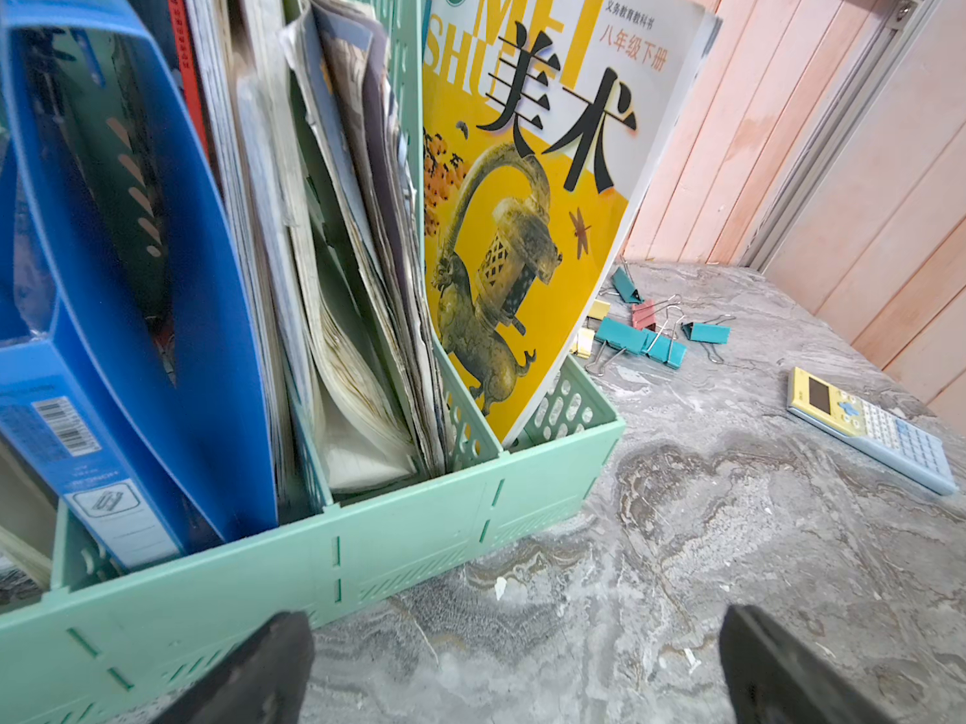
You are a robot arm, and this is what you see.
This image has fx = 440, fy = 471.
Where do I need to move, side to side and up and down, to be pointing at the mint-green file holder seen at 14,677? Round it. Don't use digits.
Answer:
Left sixteen centimetres, down five centimetres.
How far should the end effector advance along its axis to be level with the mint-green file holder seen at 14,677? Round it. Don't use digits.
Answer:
Two centimetres.
